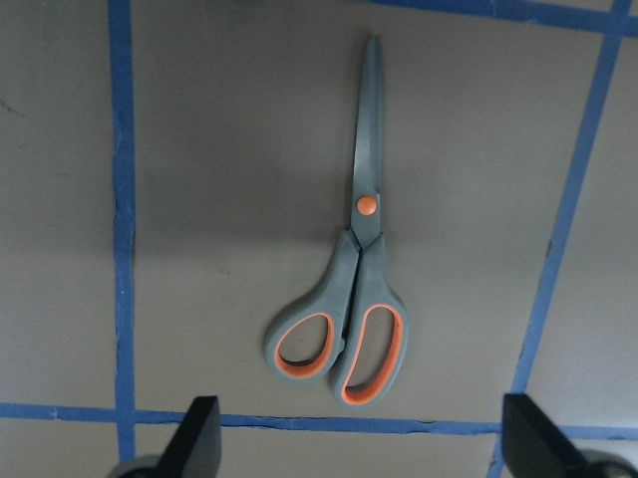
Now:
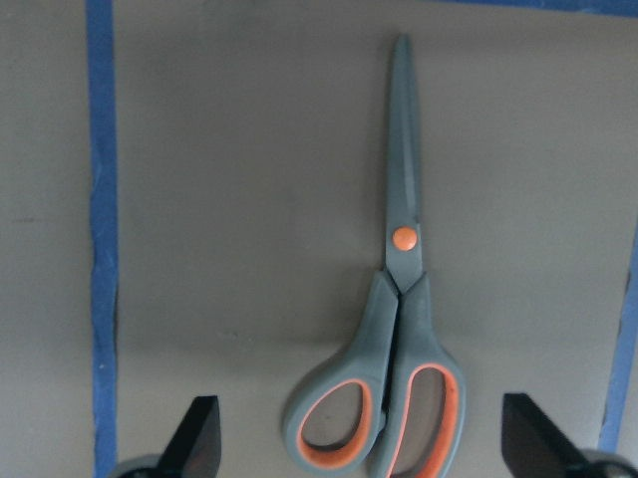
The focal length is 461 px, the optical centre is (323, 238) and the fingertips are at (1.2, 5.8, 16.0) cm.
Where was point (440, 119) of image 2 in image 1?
[401, 110]
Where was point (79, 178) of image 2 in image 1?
[103, 142]
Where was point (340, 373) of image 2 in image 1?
[310, 308]
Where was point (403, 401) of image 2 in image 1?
[358, 332]
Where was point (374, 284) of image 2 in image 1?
[340, 240]
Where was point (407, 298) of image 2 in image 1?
[366, 253]
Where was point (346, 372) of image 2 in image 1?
[315, 307]
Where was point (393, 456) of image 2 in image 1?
[348, 373]
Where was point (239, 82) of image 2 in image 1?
[235, 68]
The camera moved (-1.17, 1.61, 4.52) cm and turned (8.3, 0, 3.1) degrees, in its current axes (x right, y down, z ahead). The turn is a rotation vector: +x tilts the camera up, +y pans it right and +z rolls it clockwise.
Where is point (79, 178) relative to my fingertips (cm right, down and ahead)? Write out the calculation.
Same point in image 1: (103, 142)
Lens distortion: small
Without the rotation = (103, 142) rotated by (-8.3, 0, -3.1) degrees = (104, 222)
Parallax in y = 222 - 178 = 44 px
Pixels from centre = 222 - 238 = -16 px
Depth = (focal length * move down - pixels from centre * move ahead) / parallax = (461 * 1.61 - (-16) * 4.52) / 44 = (742.21 - (-72.32)) / 44 = 814.53 / 44 = 18.5 cm
Right of the camera = (x - centre x) * depth / focal length = (79 - 323) * 18.5 / 461 = -9.8 cm
Down from the camera = (y - centre y) * depth / focal length = (178 - 238) * 18.5 / 461 = -2.4 cm
From the fingertips = (right, down, depth) - fingertips = (-9.8, -2.4, 18.5) - (1.2, 5.8, 16.0) = (-11.0, -8.2, 2.5) cm
Between the fingers? no
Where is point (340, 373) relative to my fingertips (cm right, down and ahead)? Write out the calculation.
Same point in image 1: (310, 308)
Lens distortion: small
Without the rotation = (310, 308) rotated by (-8.3, 0, -3.1) degrees = (315, 379)
Parallax in x = 315 - 340 = -25 px
Pixels from centre = 315 - 323 = -8 px
Depth = (focal length * move right - pixels from centre * move ahead) / parallax = (461 * (-1.17) - (-8) * 4.52) / (-25) = (-539.37 - (-36.16)) / (-25) = -503.21 / (-25) = 20.1 cm
Right of the camera = (x - centre x) * depth / focal length = (340 - 323) * 20.1 / 461 = 0.7 cm
Down from the camera = (y - centre y) * depth / focal length = (373 - 238) * 20.1 / 461 = 5.9 cm
From the fingertips = (right, down, depth) - fingertips = (0.7, 5.9, 20.1) - (1.2, 5.8, 16.0) = (-0.5, 0.1, 4.1) cm
Between the fingers? no
